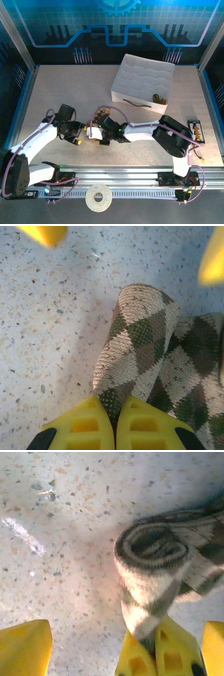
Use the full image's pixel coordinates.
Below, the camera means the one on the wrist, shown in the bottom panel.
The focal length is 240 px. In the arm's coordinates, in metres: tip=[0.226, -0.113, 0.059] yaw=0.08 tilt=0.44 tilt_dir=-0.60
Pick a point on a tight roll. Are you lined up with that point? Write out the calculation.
Tight roll: at (150, 548)
Going straight down, the gripper lands at: (93, 547)
Gap right in the image: about 0.025 m
Gap up in the image: about 0.007 m
Image right, in the arm's axes = (cos(yaw), sin(yaw)) = (cos(0.08), sin(0.08)) = (0.997, 0.080)
Image up, in the arm's axes = (-sin(yaw), cos(yaw)) = (-0.080, 0.997)
Move = gap right * image right + gap up * image up = 0.025 * (0.997, 0.080) + 0.007 * (-0.080, 0.997) = (0.024, 0.009) m
New position = tip + move = (0.226, -0.113) + (0.024, 0.009) = (0.250, -0.104) m
Length of the move = sqrt(0.024^2 + 0.009^2) = 0.026 m
Lined up (within 0.02 m)? 0.026 >= 0.02, so no
